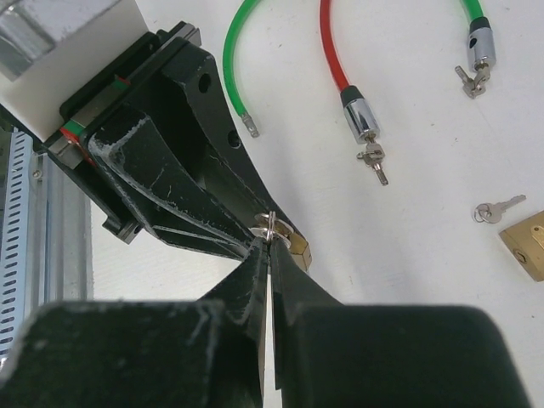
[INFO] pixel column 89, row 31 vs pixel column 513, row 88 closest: Pixel column 89, row 31
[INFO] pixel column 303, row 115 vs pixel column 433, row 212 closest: Pixel column 433, row 212
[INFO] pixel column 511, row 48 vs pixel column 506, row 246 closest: Pixel column 506, row 246
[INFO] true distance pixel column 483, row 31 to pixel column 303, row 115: 20.1cm
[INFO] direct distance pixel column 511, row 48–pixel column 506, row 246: 21.8cm
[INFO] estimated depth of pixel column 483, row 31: 33.8cm
